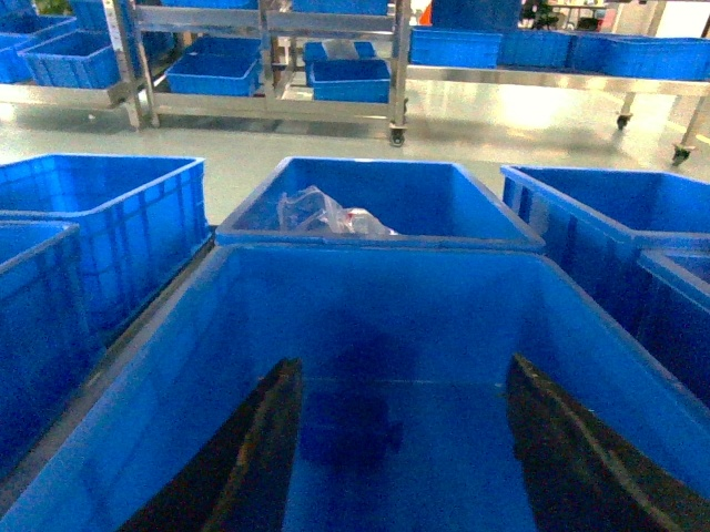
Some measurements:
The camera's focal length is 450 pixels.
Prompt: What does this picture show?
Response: It shows a gripper's view into a large blue bin, with other blue bins and metal racks around it.

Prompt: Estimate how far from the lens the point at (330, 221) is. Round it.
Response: Somewhere near 67cm.

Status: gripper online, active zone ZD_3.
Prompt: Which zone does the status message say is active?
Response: The active zone is ZD_3.

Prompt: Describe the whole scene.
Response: Two dark, blurry gripper fingers reach over a large blue bin with a dim, dark shape inside it. More blue bins stand around it, and one behind it holds something clear and crumpled. In the background, metal racks with more blue containers stand on a pale floor.

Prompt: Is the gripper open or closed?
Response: The gripper is open, with a gap between its two dark fingers.

